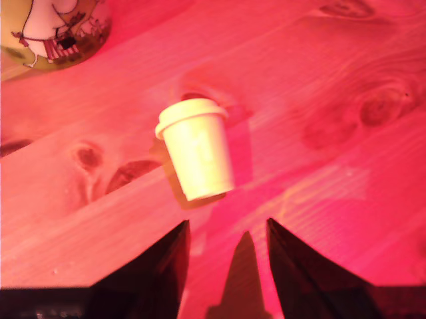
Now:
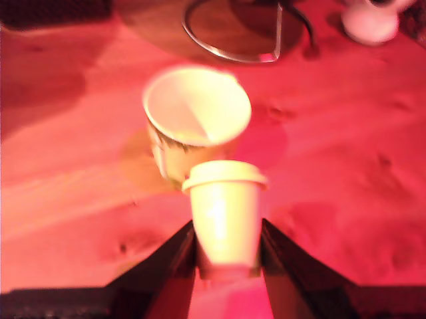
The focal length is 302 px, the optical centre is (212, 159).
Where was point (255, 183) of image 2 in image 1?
moved
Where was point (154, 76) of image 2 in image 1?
out of view
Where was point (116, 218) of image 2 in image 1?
out of view
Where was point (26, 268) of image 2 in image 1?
out of view
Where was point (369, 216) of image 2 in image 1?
[327, 59]
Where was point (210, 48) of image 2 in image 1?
out of view
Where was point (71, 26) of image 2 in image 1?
out of view
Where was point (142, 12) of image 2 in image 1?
out of view
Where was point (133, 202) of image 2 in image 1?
out of view
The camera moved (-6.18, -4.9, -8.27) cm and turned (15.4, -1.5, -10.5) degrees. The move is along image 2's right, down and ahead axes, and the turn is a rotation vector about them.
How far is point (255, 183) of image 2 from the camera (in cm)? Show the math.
Match in image 1: it moved, so can't triangulate
Estimated depth ≈ 11.8 cm
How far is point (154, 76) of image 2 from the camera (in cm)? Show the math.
Match in image 1: out of view, so can't triangulate
Estimated depth ≈ 36.1 cm
